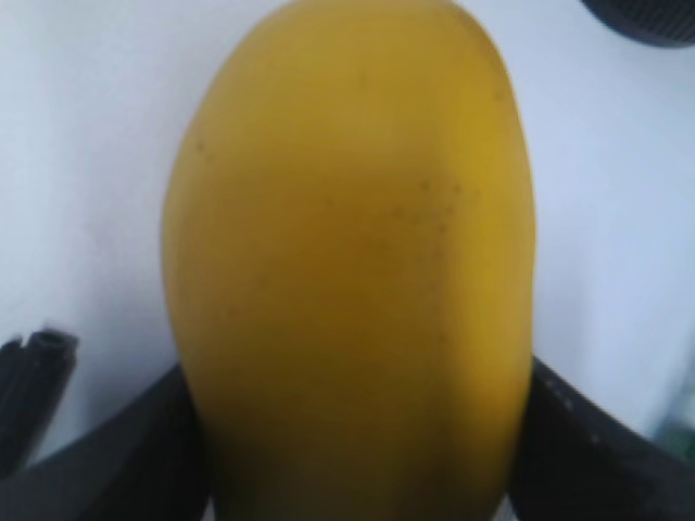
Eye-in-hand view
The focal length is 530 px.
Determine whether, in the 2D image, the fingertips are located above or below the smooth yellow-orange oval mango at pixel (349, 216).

below

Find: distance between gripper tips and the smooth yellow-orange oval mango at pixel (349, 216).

0.060 m

